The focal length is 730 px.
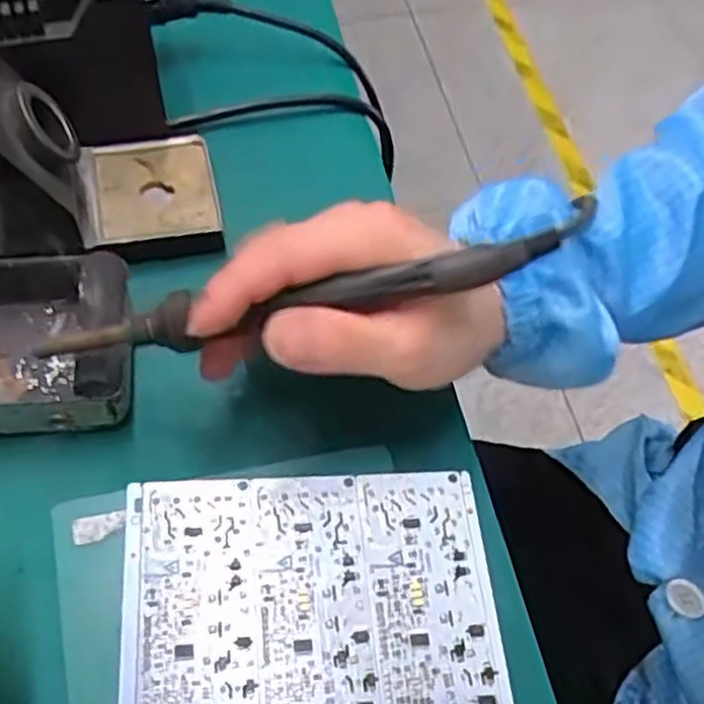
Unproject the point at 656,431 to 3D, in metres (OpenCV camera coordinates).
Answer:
(0.221, 0.063, 0.557)

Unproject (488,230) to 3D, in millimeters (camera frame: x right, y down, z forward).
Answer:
(55, -48, 327)

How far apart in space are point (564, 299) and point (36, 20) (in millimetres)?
261

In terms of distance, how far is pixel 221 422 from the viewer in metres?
0.33

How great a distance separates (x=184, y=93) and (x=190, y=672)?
0.35 metres

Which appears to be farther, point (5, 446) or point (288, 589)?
point (5, 446)

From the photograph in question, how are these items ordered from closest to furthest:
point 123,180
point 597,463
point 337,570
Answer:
point 337,570 < point 123,180 < point 597,463

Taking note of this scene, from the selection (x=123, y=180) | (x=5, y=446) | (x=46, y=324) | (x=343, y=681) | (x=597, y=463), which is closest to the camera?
(x=343, y=681)

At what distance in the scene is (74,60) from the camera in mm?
391

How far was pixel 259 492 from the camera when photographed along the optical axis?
278 millimetres

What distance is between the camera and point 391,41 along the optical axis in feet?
5.94

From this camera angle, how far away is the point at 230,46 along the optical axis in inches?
18.34

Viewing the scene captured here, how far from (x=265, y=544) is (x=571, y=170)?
1.44m

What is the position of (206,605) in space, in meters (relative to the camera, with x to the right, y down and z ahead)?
(-0.053, 0.092, 0.249)

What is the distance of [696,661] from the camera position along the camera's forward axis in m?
0.34

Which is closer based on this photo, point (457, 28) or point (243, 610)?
point (243, 610)

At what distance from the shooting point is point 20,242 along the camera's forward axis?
382mm

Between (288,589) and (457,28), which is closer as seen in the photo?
(288,589)

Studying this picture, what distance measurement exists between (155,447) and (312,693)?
132 mm

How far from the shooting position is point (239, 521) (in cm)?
27.0

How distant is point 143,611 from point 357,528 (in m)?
0.09

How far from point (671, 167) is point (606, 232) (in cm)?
5.3

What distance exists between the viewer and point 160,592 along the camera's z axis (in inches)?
9.83
